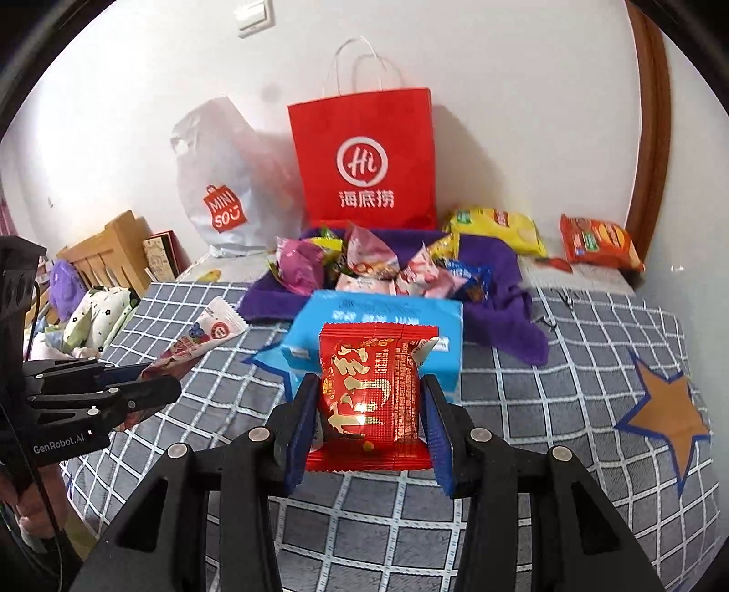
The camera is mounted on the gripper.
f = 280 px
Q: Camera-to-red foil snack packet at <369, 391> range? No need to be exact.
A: 10 centimetres.
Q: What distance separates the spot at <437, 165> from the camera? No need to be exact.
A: 47 centimetres.
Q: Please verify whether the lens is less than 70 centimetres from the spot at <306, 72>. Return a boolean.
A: True
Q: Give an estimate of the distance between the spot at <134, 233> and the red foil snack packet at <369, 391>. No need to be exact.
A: 105 centimetres.
